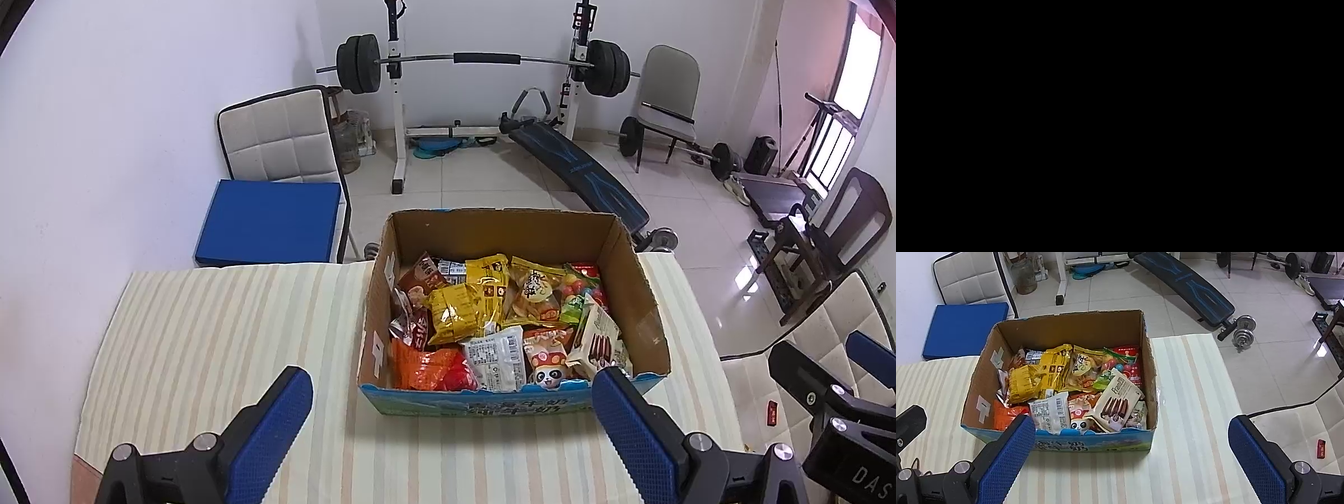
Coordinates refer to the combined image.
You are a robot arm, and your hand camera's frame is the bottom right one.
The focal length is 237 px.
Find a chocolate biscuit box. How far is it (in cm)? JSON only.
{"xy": [1115, 402], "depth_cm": 39.2}
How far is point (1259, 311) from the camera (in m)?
1.684
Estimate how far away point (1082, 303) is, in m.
1.796
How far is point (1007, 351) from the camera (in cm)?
51.3
